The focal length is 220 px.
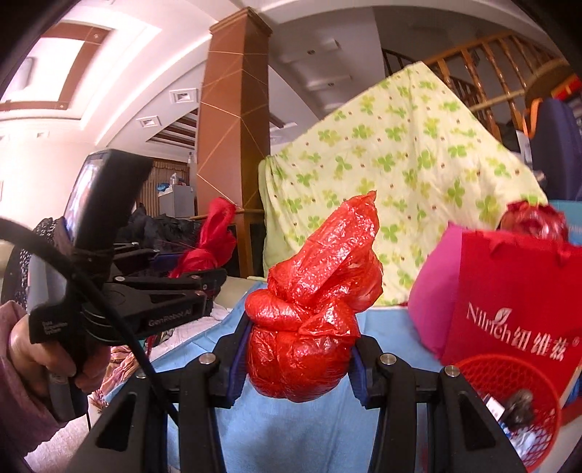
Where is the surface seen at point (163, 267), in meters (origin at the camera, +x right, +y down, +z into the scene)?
(-0.129, 0.010, 0.194)

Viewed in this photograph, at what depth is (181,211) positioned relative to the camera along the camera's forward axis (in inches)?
156.20

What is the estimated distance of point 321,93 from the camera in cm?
297.4

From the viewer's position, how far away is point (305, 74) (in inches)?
96.08

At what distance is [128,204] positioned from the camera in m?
0.088

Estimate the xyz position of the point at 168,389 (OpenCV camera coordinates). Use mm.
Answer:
(-44, 46, 58)

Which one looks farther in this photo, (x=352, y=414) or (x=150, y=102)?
(x=150, y=102)

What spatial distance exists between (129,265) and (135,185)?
107 millimetres

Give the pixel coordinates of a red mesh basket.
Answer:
[509, 368]

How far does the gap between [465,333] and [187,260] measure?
50.3 cm

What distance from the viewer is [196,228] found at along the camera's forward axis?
4.049 feet

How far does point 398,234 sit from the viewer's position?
1.030m

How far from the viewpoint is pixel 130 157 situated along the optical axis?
0.267 ft

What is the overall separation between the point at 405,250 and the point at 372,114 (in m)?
0.787

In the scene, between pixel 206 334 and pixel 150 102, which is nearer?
pixel 206 334

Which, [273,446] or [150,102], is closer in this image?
[273,446]

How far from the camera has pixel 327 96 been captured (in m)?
3.075

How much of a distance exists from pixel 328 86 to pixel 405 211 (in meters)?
3.032
